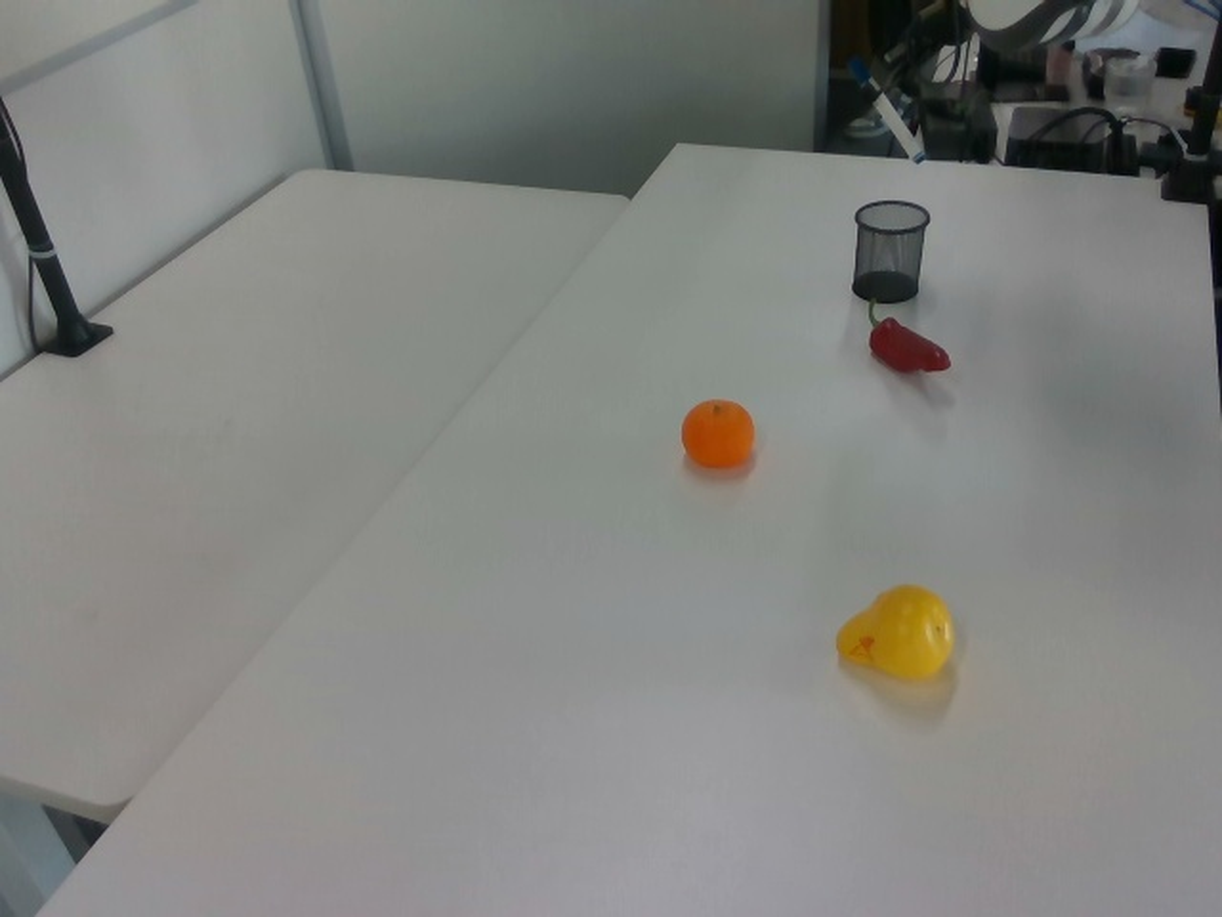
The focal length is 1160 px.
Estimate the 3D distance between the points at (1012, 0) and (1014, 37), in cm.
3.3
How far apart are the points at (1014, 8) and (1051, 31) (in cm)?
4.4
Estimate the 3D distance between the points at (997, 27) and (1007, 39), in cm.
1.4
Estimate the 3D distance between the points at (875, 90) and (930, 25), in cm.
12.0
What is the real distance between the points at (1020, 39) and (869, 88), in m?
0.304
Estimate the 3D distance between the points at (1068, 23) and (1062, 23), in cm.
1.3
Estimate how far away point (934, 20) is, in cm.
121.6
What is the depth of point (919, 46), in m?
1.247
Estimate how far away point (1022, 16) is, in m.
1.029
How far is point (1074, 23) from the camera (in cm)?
105.4
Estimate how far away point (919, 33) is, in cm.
123.6
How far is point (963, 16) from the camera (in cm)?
119.9
